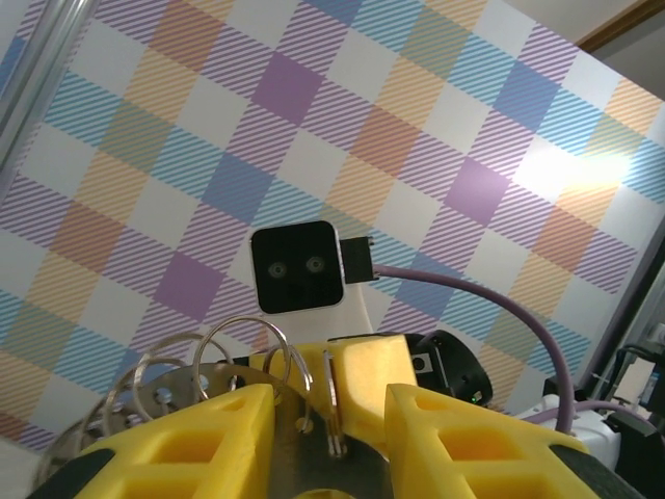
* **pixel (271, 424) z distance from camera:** 9 centimetres
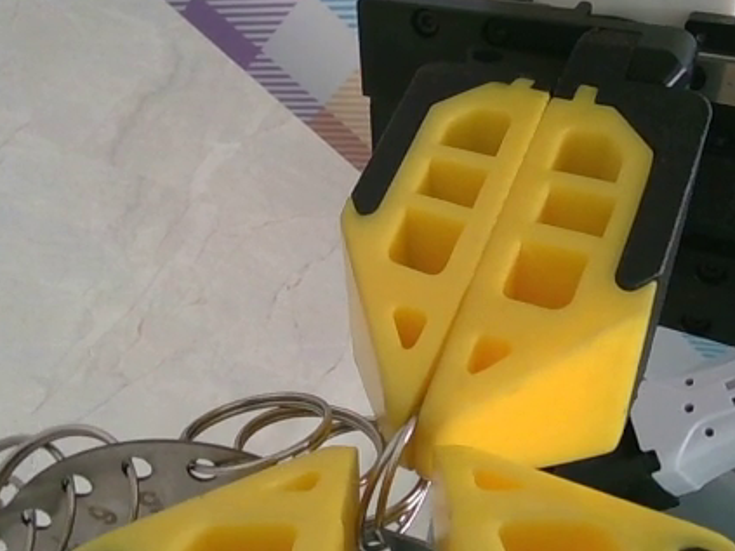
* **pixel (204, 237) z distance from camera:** 51 centimetres
